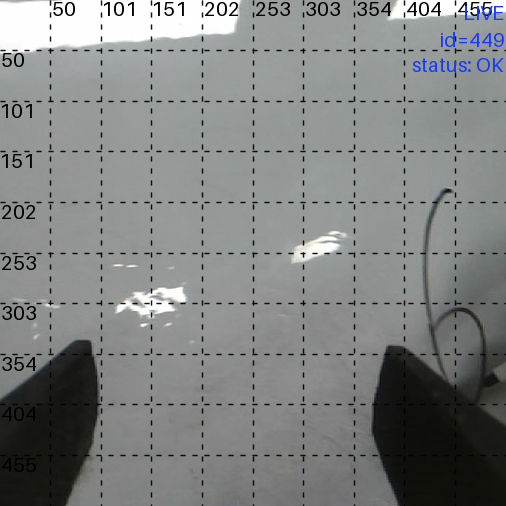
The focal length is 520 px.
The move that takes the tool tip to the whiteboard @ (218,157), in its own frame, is 0.008 m to the left, 0.023 m up and 0.128 m forward.
